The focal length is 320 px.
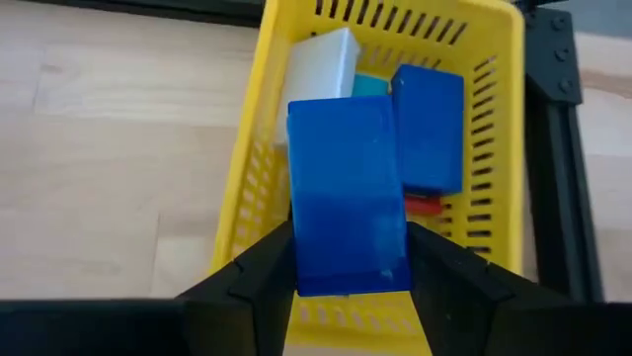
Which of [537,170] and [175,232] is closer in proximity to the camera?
[175,232]

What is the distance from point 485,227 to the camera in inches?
5.75

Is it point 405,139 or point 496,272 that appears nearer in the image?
point 496,272

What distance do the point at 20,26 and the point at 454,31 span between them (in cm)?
23.4

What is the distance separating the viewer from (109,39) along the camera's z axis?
183mm

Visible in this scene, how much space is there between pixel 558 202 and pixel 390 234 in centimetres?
14.0

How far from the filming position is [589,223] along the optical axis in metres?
0.18

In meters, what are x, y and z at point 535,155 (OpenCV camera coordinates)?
(0.130, -0.016, 0.192)

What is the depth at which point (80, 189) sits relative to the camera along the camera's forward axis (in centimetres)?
16.6

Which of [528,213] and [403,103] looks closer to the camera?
[403,103]

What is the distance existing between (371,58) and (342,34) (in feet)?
0.11

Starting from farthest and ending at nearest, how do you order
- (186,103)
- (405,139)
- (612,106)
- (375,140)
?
1. (612,106)
2. (186,103)
3. (405,139)
4. (375,140)

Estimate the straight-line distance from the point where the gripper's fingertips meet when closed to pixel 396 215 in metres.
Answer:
0.02

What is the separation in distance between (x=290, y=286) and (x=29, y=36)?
0.21 meters

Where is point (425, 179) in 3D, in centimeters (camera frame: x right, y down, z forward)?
(5.1, -0.1, 15.5)

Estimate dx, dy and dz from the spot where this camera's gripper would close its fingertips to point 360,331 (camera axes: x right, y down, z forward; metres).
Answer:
(0.007, 0.042, 0.020)

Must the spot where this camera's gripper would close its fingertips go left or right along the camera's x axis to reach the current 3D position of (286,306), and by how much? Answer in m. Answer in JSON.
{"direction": "left", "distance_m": 0.019}

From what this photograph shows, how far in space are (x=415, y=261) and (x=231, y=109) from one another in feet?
0.45

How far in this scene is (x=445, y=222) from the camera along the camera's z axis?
0.561ft

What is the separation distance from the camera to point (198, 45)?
0.19m

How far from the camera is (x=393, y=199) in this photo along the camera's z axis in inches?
3.87

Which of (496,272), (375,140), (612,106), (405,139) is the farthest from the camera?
(612,106)

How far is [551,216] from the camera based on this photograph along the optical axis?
18.2 centimetres

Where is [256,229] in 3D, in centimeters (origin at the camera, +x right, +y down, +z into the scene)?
(-2.7, 2.1, 14.3)

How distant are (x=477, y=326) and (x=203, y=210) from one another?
14.3cm

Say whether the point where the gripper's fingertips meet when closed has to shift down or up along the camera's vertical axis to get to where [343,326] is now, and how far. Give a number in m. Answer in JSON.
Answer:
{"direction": "down", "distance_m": 0.040}

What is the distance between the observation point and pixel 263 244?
86 millimetres
